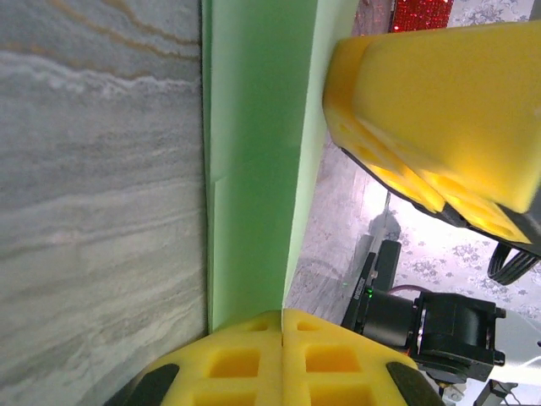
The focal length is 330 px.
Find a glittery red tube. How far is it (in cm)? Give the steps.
Position in the image: (420, 13)
Edges: (392, 16), (449, 16)
Size in the image = 449 - 392 = 57 px
Real size ≈ 3.8 cm
Depth = focal length · real size / size in the image = 330 · 3.8 / 57 = 22.0 cm
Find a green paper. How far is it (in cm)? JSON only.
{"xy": [254, 152], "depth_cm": 6.7}
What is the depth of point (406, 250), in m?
0.680
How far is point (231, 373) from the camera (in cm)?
7.2
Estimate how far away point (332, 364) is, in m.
0.072
